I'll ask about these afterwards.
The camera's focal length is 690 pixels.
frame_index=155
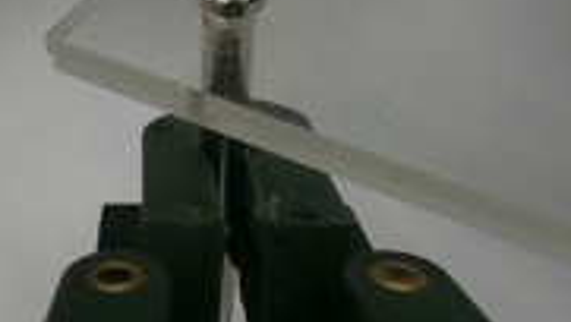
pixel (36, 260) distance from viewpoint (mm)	140
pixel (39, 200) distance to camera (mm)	148
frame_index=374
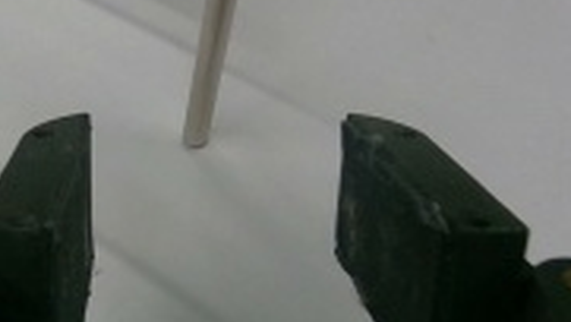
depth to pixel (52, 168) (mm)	82
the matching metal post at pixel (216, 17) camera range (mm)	133
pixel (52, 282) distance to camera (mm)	72
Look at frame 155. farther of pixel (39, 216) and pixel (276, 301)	pixel (39, 216)
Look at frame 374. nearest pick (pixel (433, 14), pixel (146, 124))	pixel (146, 124)
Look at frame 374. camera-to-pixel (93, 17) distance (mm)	177
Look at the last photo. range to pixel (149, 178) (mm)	152
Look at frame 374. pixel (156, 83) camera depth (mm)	167
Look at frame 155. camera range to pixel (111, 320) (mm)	65
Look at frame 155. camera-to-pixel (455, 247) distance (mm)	144
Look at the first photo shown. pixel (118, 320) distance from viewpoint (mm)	65
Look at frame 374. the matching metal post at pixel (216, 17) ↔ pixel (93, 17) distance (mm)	59
